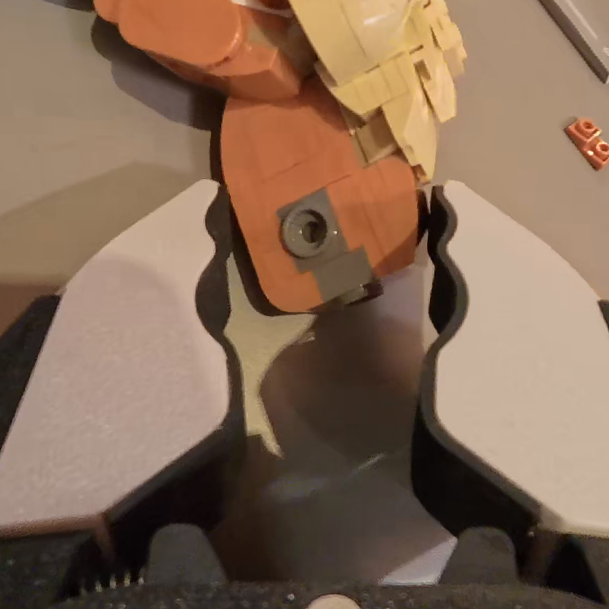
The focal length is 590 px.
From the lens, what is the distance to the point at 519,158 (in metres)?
0.173

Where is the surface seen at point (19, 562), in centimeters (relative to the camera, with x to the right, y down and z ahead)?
(-2.8, 2.5, 6.3)

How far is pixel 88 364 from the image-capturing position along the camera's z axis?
8.3cm

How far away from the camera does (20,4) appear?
0.149 metres

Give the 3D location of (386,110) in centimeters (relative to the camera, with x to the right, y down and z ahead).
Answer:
(1.7, -4.1, 11.8)

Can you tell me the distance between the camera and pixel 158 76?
154 millimetres

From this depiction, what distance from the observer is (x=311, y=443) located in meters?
0.148

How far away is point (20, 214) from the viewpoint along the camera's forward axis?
0.465ft

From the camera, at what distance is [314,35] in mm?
108

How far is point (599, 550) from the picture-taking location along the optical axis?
63 millimetres

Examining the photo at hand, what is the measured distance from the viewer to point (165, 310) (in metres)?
0.091
